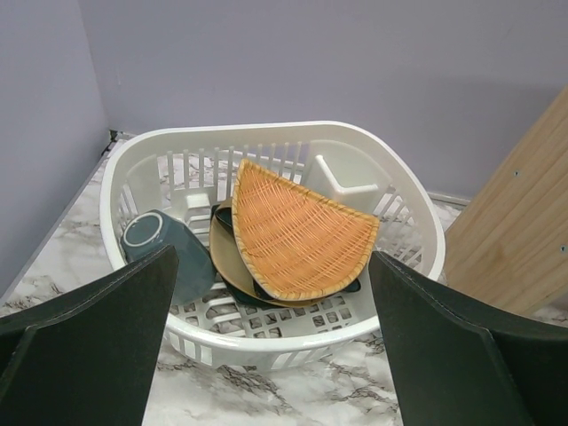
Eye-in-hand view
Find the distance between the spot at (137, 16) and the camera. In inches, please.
21.6
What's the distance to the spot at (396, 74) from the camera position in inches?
23.0
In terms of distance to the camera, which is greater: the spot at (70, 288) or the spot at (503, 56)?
spot at (503, 56)
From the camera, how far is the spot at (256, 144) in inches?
20.6
